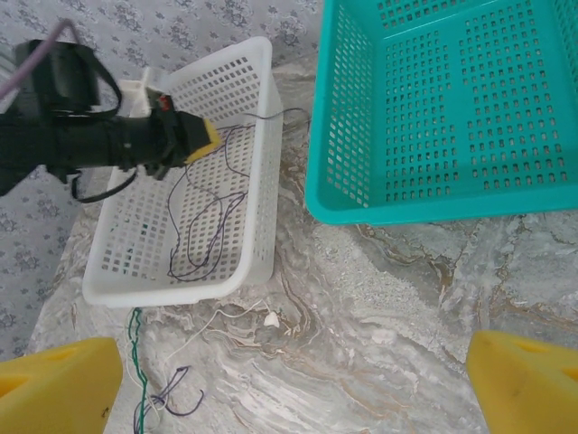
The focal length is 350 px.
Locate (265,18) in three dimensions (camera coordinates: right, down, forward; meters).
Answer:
(-0.037, -0.305, 0.538)

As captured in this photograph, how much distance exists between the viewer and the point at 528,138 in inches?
13.63

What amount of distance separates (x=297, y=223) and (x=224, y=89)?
244 millimetres

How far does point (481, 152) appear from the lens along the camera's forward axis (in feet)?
1.196

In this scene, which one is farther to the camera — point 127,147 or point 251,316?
point 251,316

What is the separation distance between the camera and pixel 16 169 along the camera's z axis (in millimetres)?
314

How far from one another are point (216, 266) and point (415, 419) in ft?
0.970

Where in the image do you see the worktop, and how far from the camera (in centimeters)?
(406, 298), 35.1 centimeters

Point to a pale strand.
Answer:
(220, 311)

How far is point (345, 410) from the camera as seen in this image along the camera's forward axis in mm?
339

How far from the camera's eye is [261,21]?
21.42 inches

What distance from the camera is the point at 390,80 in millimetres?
457

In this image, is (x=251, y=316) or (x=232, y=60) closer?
(x=251, y=316)

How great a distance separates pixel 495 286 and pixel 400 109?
0.232 metres

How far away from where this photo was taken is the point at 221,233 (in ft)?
1.640

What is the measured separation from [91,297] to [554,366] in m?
0.473

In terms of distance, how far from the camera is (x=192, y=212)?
54.8cm

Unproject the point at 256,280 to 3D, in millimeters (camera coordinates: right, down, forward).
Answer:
(-39, 72, 401)

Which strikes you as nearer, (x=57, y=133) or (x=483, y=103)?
(x=57, y=133)
